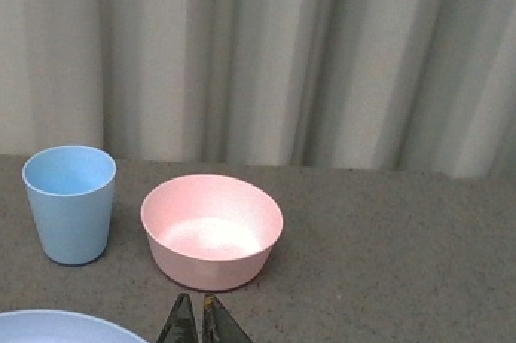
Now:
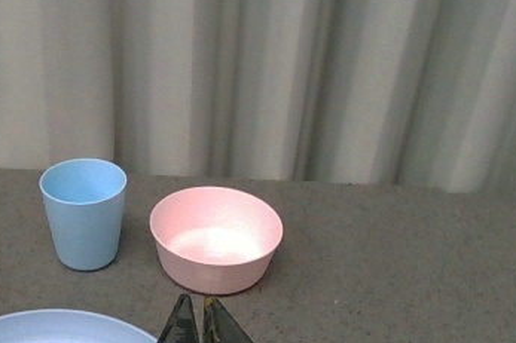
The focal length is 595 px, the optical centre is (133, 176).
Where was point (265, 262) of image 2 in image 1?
[264, 255]
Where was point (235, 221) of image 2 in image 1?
[231, 211]
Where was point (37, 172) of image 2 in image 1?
[22, 159]
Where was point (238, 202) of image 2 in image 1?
[235, 191]
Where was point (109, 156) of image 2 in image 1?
[97, 141]
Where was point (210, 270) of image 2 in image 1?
[206, 265]
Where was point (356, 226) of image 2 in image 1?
[358, 215]
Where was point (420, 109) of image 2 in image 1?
[425, 91]
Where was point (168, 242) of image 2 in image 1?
[161, 235]
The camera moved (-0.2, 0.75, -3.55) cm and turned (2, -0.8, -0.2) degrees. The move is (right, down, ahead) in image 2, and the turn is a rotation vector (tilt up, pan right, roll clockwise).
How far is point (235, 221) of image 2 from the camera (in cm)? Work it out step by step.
Match in image 1: (231, 211)
Lens distortion: small
Without the rotation = (231, 211) rotated by (-2, 0.8, 0.2) degrees = (240, 232)
Parallax in y = 232 - 221 = 11 px
Pixels from centre = 232 - 176 = 56 px
Depth = (focal length * move down - pixels from centre * move ahead) / parallax = (595 * 0.75 - 56 * (-3.55)) / 11 = (446.25 - (-198.8)) / 11 = 645.05 / 11 = 58.6 cm
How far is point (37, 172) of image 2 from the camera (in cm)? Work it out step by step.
Match in image 1: (22, 159)
Lens distortion: small
Without the rotation = (22, 159) rotated by (-2, 0.8, 0.2) degrees = (31, 179)
Parallax in y = 179 - 172 = 7 px, too small to triangulate
Depth ≈ 71.3 cm
